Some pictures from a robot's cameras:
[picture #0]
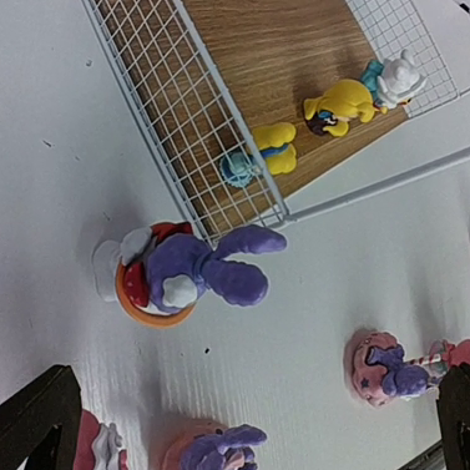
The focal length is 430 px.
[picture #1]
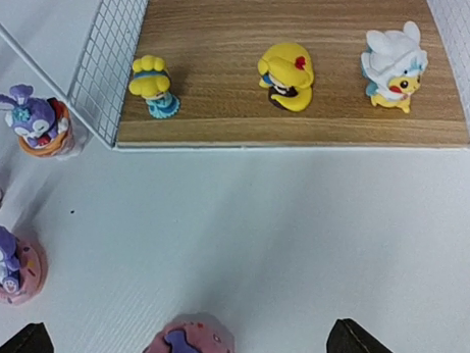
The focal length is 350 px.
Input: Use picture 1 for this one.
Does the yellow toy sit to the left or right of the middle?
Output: left
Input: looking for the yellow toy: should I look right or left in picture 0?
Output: right
